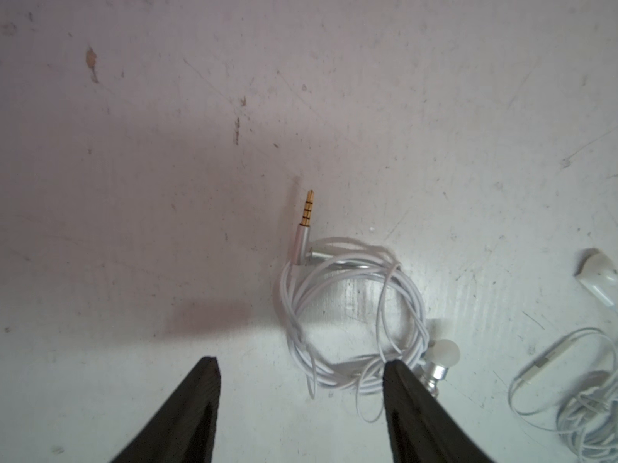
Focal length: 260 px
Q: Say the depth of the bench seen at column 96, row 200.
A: 105 mm
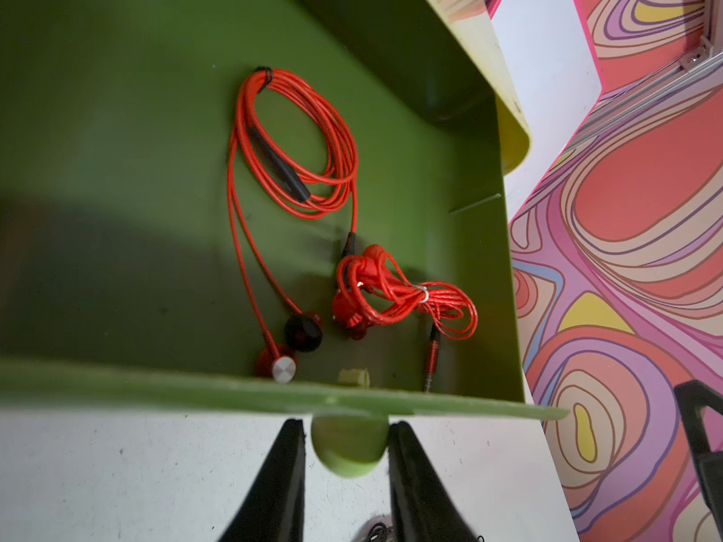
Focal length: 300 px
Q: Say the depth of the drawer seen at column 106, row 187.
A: 83 mm
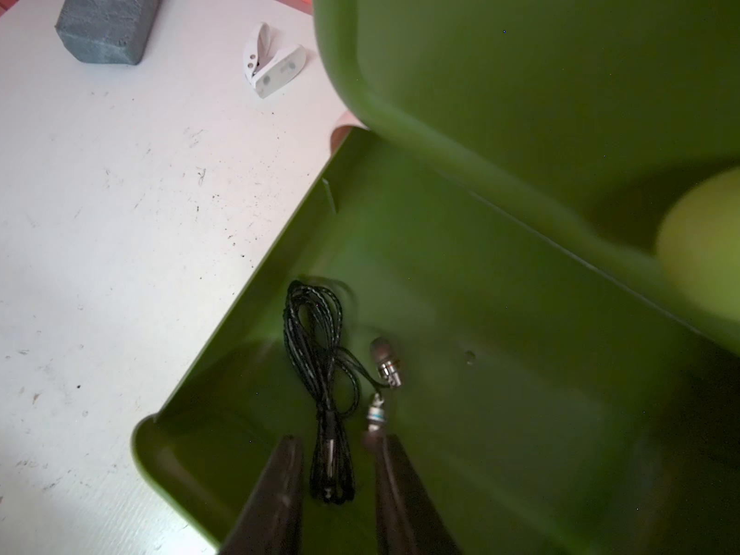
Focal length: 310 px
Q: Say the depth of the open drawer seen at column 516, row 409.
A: 155 mm
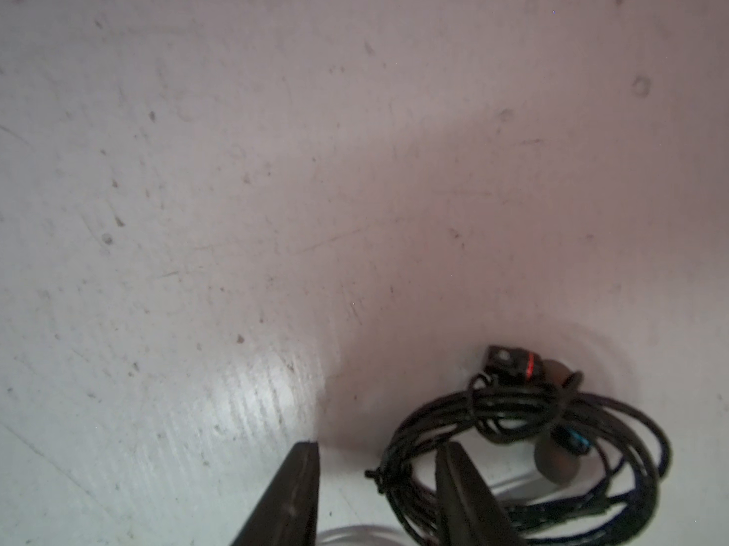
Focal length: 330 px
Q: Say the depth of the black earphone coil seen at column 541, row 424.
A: 87 mm
